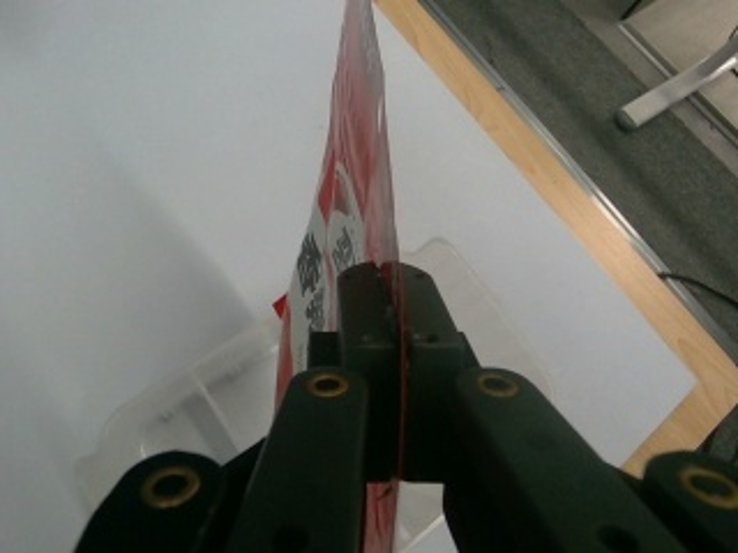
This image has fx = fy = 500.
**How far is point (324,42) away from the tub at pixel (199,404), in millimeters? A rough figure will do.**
335 millimeters

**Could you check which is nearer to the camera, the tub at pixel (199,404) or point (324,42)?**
the tub at pixel (199,404)

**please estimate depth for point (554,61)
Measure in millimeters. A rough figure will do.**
1413 millimeters

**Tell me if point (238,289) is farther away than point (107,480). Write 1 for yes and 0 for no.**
1

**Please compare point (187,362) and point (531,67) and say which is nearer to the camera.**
point (187,362)

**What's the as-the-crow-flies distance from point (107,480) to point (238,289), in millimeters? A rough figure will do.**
151 millimeters

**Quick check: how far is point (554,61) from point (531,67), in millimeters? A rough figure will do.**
83 millimeters

